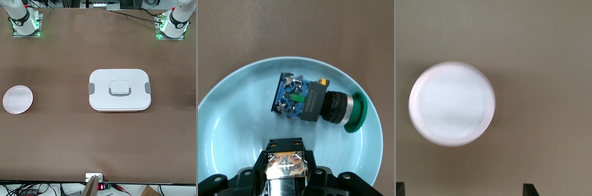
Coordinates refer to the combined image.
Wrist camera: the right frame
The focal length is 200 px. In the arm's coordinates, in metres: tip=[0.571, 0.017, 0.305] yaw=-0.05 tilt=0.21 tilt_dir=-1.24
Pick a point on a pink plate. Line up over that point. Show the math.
Pink plate: at (451, 103)
Going straight down, the gripper lands at: (461, 100)
Offset right in the image: about -0.023 m
Offset up in the image: about -0.006 m
Image right, in the arm's axes = (cos(yaw), sin(yaw)) = (cos(-0.05), sin(-0.05)) = (0.999, -0.050)
Image up, in the arm's axes = (-sin(yaw), cos(yaw)) = (0.050, 0.999)
Move = offset right * image right + offset up * image up = -0.023 * (0.999, -0.050) + (-0.006) * (0.050, 0.999) = (-0.023, -0.005) m
Target = tip + move = (0.571, 0.017) + (-0.023, -0.005) = (0.548, 0.012) m
Distance to move = sqrt((-0.023)^2 + (-0.005)^2) = 0.024 m
Lined up before the move (within 0.02 m)? 0.024 >= 0.02, so no
